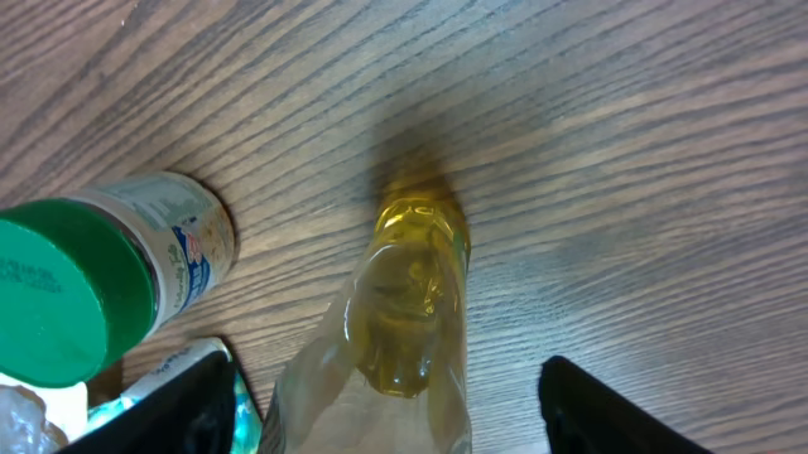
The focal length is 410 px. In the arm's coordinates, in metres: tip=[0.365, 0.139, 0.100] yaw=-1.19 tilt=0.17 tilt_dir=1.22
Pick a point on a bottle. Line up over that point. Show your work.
Bottle: pixel (116, 250)
Going straight down, the gripper lands at: (399, 374)
Gap right in the image ≈ -0.104 m
Gap up in the image ≈ 0.009 m
Image right, in the arm's axes = (cos(yaw), sin(yaw)) = (cos(-1.19), sin(-1.19)) = (0.372, -0.928)
Image up, in the arm's axes = (-sin(yaw), cos(yaw)) = (0.928, 0.372)
Move = gap right × image right + gap up × image up = -0.104 × (0.372, -0.928) + 0.009 × (0.928, 0.372) = (-0.030, 0.100) m
New position = tip + move = (0.365, 0.139) + (-0.030, 0.100) = (0.335, 0.239) m
Distance to move = √((-0.030)² + 0.100²) = 0.104 m
Lined up to begin with (within 0.02 m)? 0.104 ≥ 0.02, so no
